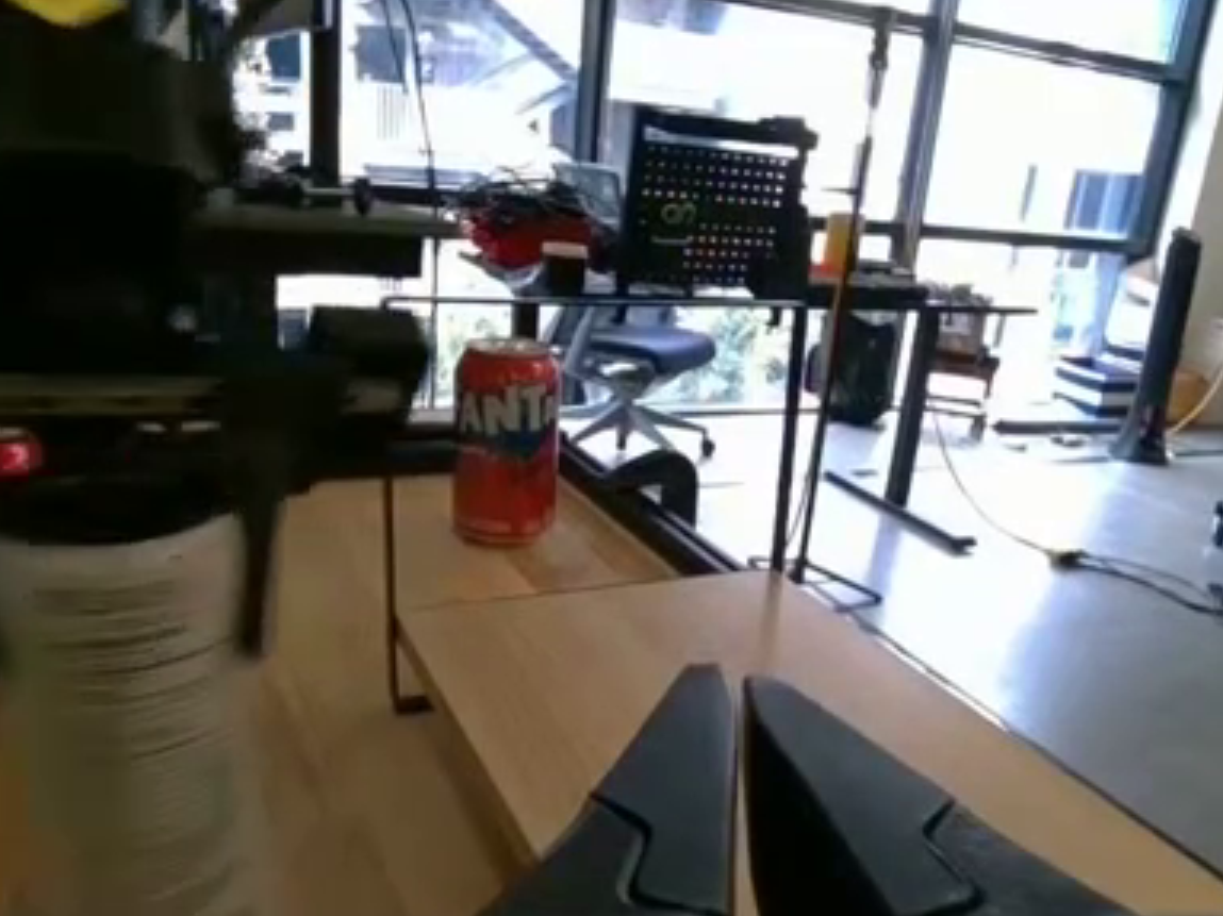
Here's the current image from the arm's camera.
[INFO] the red-sided can at (502, 512) breadth (centimetres): 6.0
[INFO] the red-sided can at (502, 512) span (centimetres): 12.6
[INFO] the red-sided can at (502, 512) depth (from camera) (centimetres): 64.2
